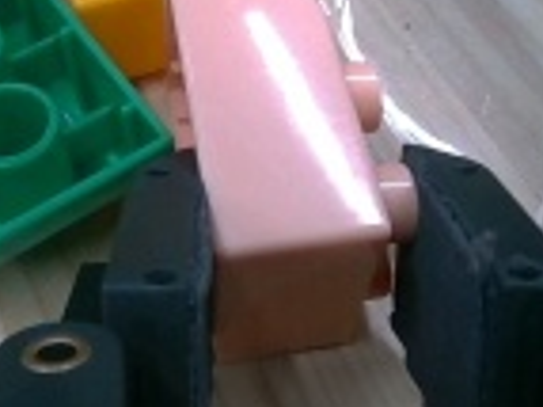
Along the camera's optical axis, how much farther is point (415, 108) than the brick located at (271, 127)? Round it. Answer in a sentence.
The front-to-back separation from the brick located at (271, 127) back to point (415, 108) is 0.05 m.
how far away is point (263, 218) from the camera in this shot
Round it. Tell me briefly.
In camera coordinates, point (263, 218) has a depth of 0.08 m.
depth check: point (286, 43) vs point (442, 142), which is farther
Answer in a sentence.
Of point (286, 43) and point (442, 142), the one with the larger depth is point (442, 142).
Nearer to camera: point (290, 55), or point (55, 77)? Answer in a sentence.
In the depth comparison of point (290, 55) and point (55, 77), the closer one is point (290, 55).
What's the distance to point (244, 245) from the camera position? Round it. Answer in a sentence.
From where the picture was taken, point (244, 245) is about 0.08 m away.
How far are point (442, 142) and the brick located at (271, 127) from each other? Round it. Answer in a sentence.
distance from point (442, 142) to the brick located at (271, 127) is roughly 0.06 m
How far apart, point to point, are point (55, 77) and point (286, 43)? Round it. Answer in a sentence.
Measured point to point, point (55, 77) and point (286, 43) are 0.04 m apart.
